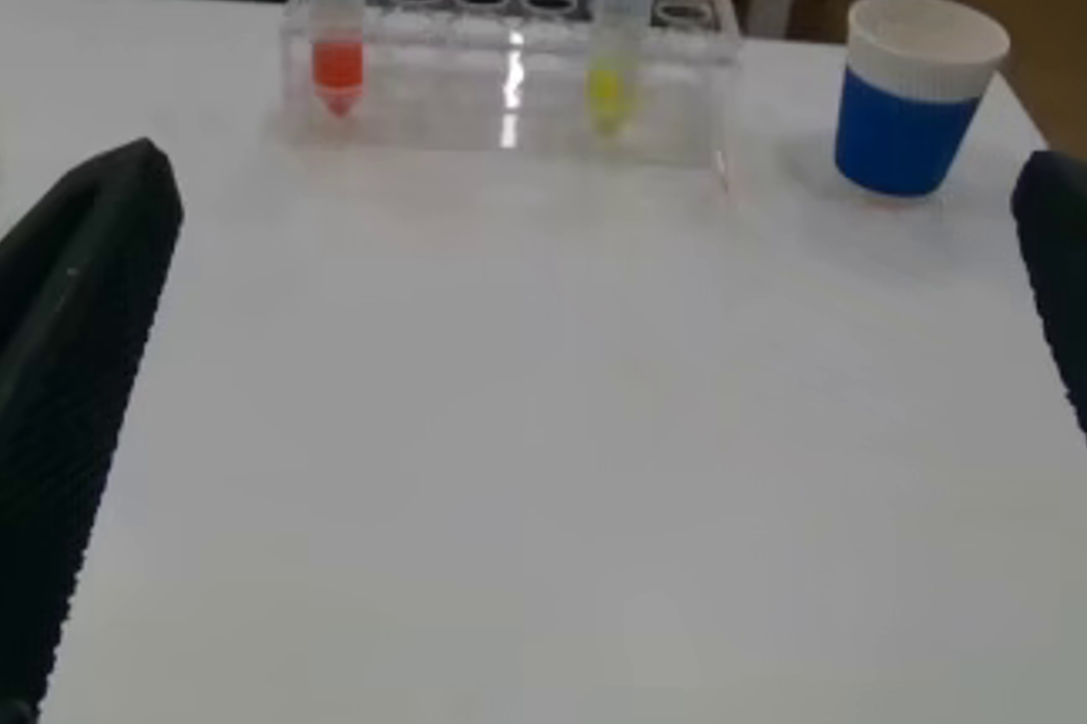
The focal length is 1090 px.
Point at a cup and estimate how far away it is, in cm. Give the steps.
Position in the image: (930, 45)
Endpoints: (842, 89), (982, 103)
Size in pixels = sqrt((982 - 842)^2 + (103 - 89)^2) = 141 px
Actual size: about 6.7 cm
Distance = focal length * actual size / size in pixels = 1090 * 6.7 / 141 = 51.8 cm
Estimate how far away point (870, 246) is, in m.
0.545
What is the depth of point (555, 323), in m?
0.488
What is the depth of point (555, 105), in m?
0.597
